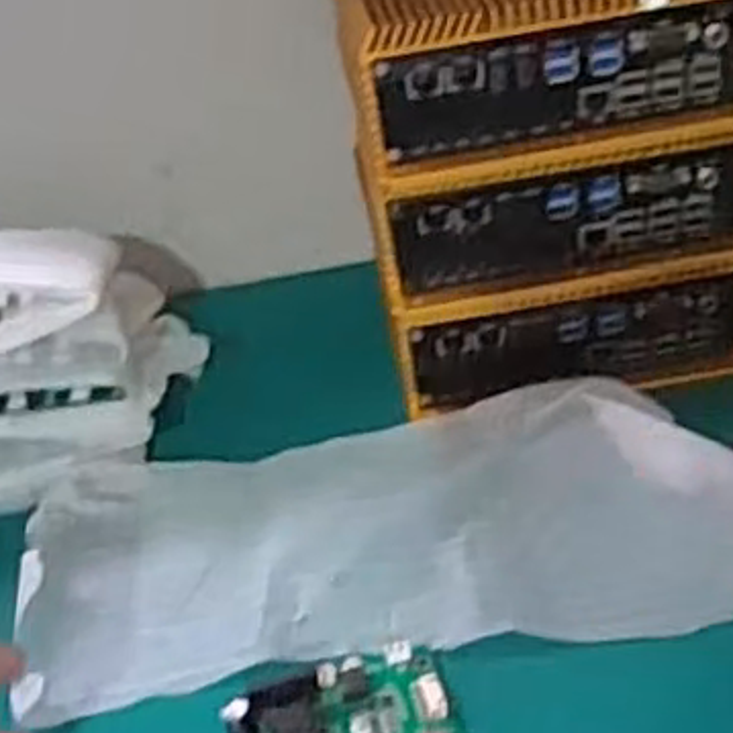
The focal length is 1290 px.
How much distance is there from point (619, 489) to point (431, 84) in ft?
0.66

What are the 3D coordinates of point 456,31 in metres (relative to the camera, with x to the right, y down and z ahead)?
(0.039, -0.143, 0.555)

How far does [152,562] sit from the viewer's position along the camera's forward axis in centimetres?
61.1

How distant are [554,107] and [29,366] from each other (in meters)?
0.27

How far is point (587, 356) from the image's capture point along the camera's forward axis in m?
0.66

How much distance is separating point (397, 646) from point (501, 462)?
120 mm

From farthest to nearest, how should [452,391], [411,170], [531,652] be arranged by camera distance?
[452,391], [411,170], [531,652]

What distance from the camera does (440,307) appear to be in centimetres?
63.6

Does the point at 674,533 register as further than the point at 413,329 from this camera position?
No

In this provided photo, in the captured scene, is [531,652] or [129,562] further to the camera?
[129,562]

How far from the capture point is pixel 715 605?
0.53 m

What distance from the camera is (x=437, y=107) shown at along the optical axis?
0.57 metres

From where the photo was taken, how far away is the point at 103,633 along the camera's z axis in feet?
1.89

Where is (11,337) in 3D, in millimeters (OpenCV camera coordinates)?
(-164, -13, 609)

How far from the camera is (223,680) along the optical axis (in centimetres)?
54.7

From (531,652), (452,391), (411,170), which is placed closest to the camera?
(531,652)

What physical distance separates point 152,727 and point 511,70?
1.045 ft

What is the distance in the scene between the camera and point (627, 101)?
582 mm

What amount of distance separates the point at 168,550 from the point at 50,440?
0.283ft

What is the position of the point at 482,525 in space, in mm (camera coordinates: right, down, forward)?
(54, 74, 595)

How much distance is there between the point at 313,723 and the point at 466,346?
0.22 metres

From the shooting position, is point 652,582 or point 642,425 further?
point 642,425

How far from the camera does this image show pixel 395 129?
0.58 m
